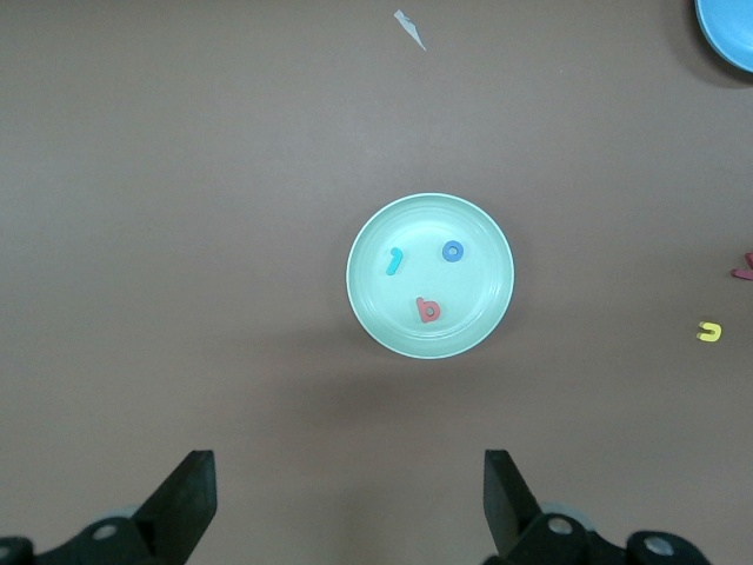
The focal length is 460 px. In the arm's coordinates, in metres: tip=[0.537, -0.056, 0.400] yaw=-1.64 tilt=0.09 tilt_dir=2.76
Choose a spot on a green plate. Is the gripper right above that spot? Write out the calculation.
Green plate: pixel (430, 273)
Where the gripper would land: (380, 283)
Offset right in the image ≈ 0.060 m
Offset up in the image ≈ 0.010 m
Image right, in the arm's axes = (cos(yaw), sin(yaw)) = (cos(-1.64), sin(-1.64)) = (-0.069, -0.998)
Image up, in the arm's axes = (-sin(yaw), cos(yaw)) = (0.998, -0.069)
Move = offset right · image right + offset up · image up = 0.060 · (-0.069, -0.998) + 0.010 · (0.998, -0.069) = (0.006, -0.061) m
Target = tip + move = (0.537, -0.056) + (0.006, -0.061) = (0.543, -0.117) m
Distance to move = √(0.006² + (-0.061)²) = 0.061 m
Lined up (within 0.02 m)? 0.061 ≥ 0.02, so no
